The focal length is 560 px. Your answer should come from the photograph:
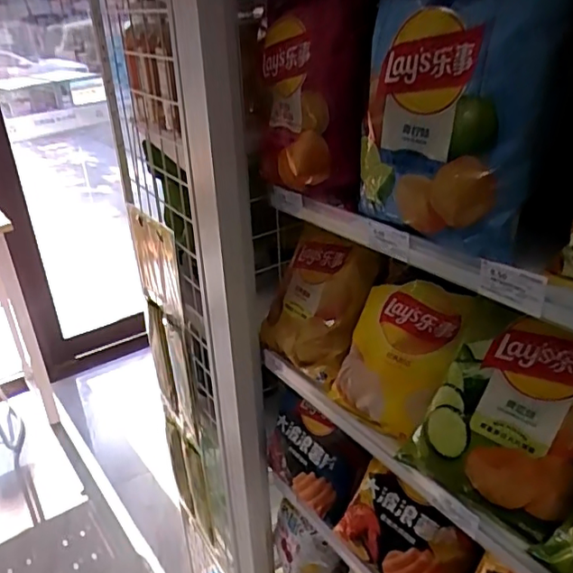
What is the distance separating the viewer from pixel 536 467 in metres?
0.472

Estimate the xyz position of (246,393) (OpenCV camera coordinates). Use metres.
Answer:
(-0.064, 0.171, 0.893)

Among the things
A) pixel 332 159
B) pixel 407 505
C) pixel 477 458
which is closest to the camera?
pixel 477 458

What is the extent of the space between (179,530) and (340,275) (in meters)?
1.440

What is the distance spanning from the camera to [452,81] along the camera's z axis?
1.344 ft

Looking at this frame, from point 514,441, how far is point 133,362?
2.288 meters

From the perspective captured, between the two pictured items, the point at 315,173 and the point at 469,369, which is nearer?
the point at 469,369

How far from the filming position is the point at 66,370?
264.3 cm

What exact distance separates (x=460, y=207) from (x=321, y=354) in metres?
0.302

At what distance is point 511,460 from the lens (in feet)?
1.583

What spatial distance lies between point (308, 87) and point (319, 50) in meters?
0.039

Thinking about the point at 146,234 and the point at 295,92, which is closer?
the point at 295,92

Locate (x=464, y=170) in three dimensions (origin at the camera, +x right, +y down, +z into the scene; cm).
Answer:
(12.8, -8.4, 42.1)

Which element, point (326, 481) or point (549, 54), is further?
point (326, 481)

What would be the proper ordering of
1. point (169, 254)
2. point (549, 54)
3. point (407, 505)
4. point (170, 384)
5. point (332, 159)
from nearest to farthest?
point (549, 54), point (332, 159), point (407, 505), point (169, 254), point (170, 384)

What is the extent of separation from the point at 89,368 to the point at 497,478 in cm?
239.5

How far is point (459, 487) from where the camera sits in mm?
510

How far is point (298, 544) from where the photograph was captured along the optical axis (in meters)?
0.876

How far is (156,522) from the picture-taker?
1.825 metres

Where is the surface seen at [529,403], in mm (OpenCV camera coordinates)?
(200, 97, 480)

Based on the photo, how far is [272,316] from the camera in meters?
0.762

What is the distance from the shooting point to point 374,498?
676 mm

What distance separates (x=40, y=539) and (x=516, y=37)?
199.5 cm
